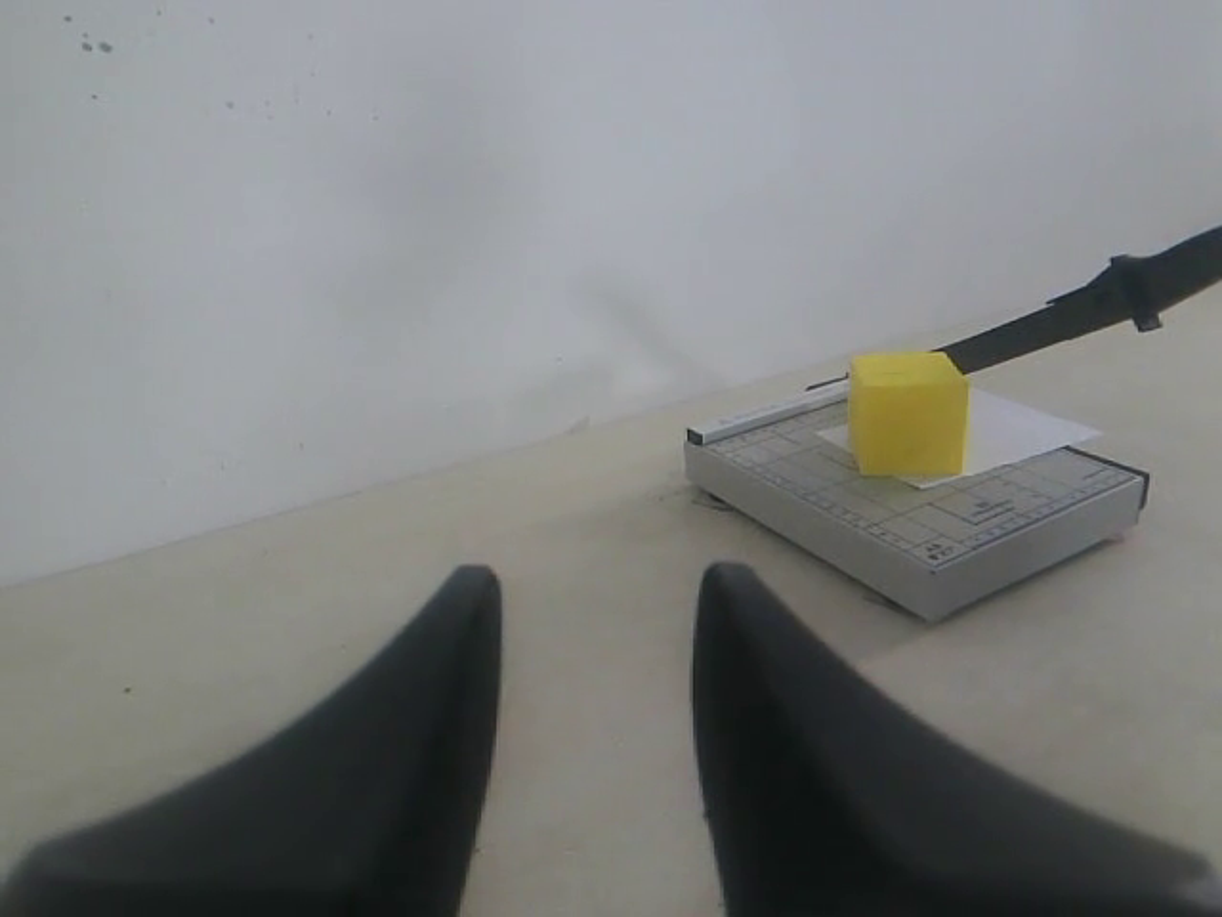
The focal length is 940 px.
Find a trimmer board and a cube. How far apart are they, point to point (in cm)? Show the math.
Trimmer board: at (936, 549), depth ~ 50.7 cm
Cube: at (905, 396), depth ~ 56.8 cm
Difference in the image plane ~ 8.3 cm
Depth difference = 56.8 - 50.7 = 6.1 cm
Distance = sqrt(difference in the image plane**2 + depth difference**2) = sqrt(8.3**2 + 6.1**2) = 10.3 cm
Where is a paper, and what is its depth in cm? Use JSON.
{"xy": [1007, 430], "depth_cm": 63.5}
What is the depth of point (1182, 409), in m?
0.72
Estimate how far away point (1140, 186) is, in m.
1.03
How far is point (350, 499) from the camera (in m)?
0.71
